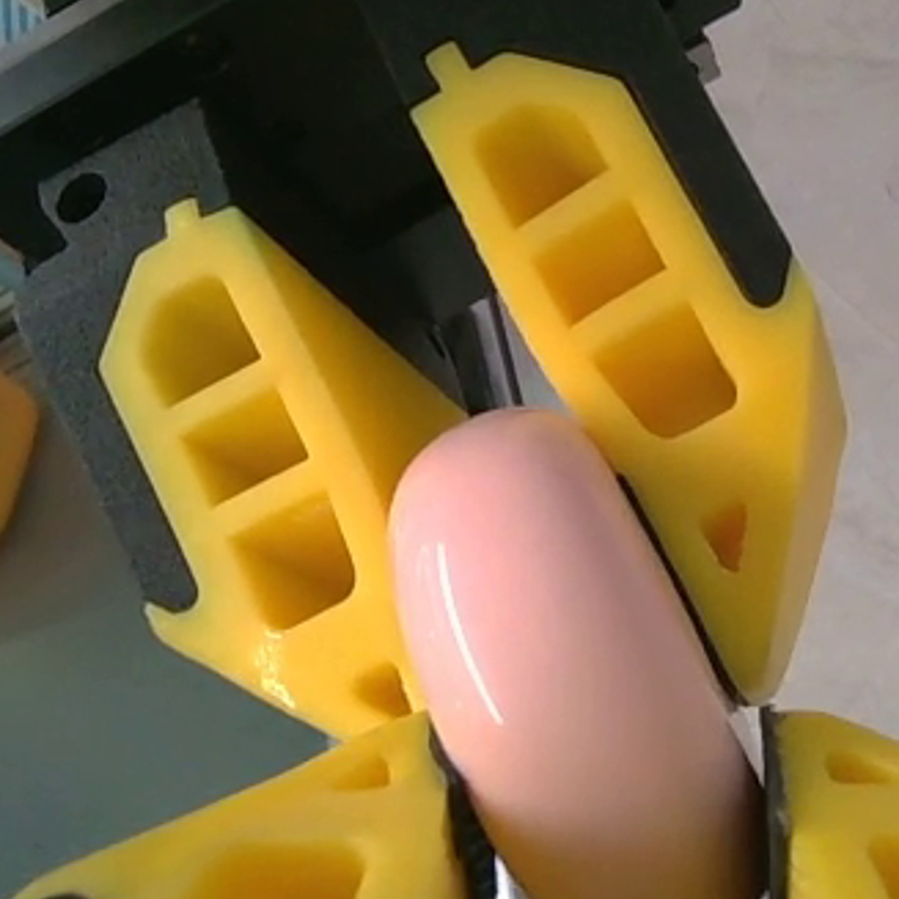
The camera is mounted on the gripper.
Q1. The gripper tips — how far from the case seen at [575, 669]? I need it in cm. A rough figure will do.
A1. about 2cm

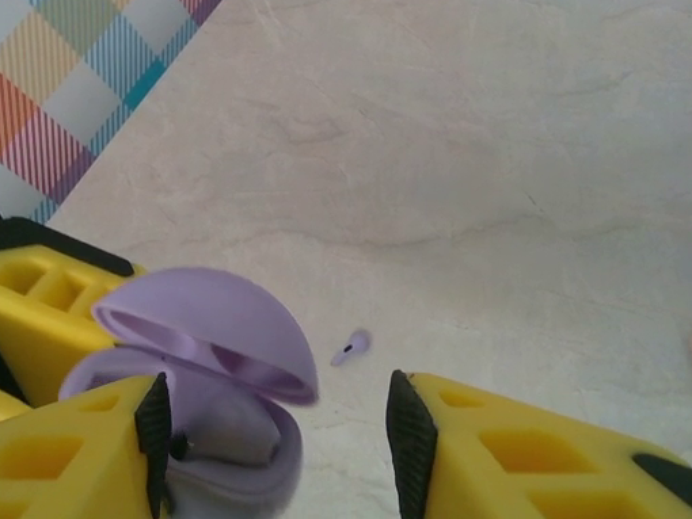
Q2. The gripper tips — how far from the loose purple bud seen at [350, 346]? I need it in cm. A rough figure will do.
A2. about 33cm

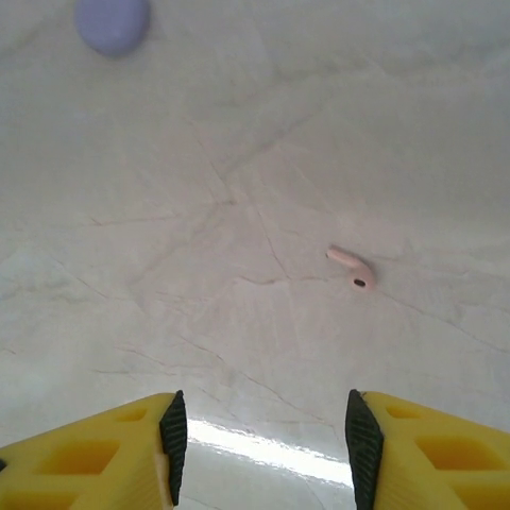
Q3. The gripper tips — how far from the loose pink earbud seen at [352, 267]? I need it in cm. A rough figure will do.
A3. about 16cm

